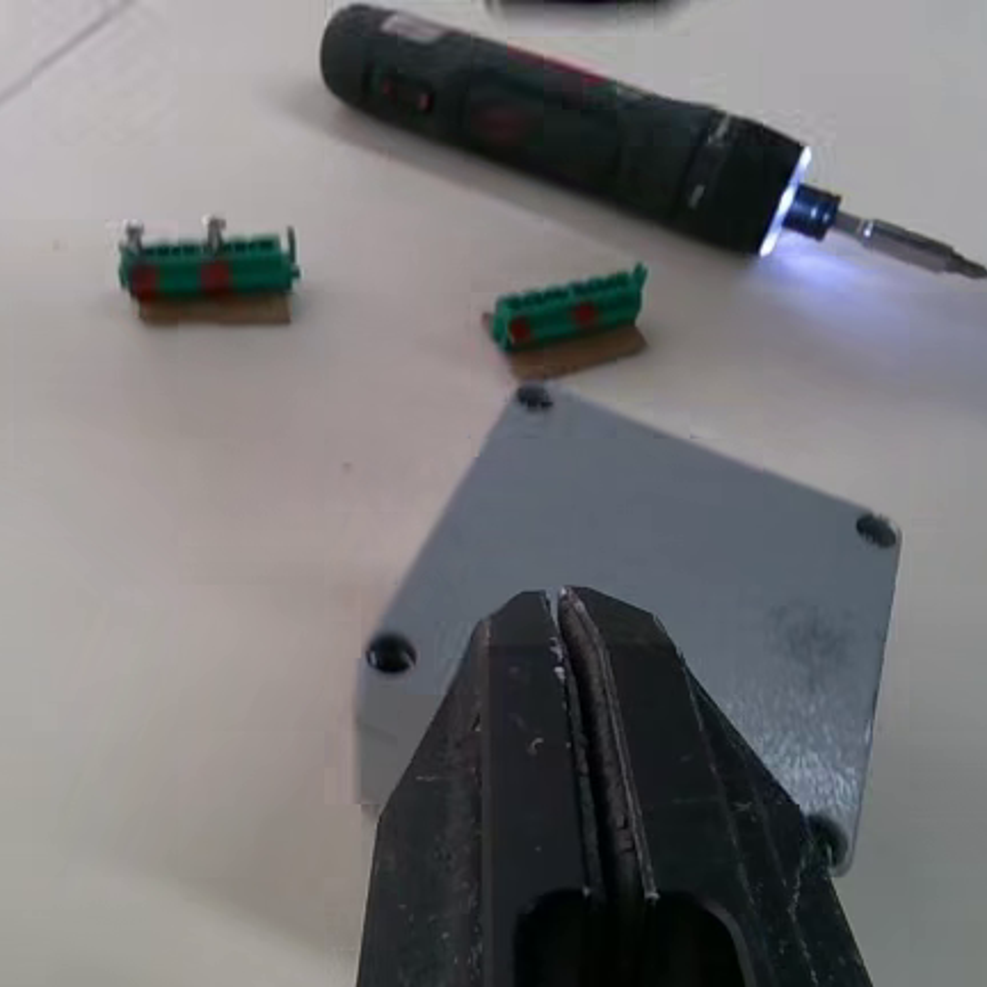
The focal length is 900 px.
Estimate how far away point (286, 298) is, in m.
0.256
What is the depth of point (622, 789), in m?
0.064
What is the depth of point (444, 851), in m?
0.061
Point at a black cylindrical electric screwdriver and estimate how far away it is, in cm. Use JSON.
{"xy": [711, 172], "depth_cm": 28.0}
